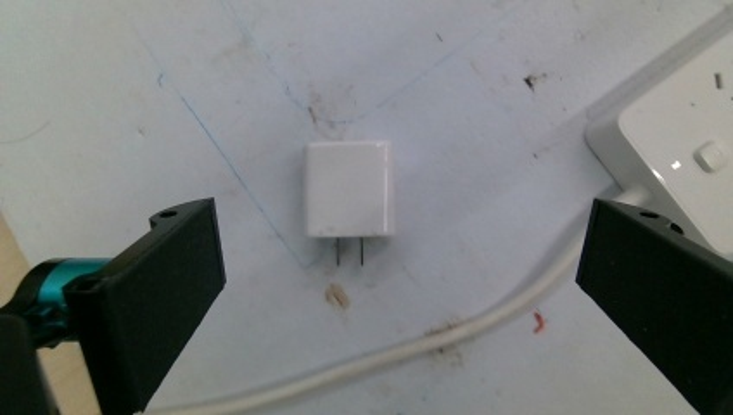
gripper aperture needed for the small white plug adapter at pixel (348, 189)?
44 mm
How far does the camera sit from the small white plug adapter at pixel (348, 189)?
189 mm
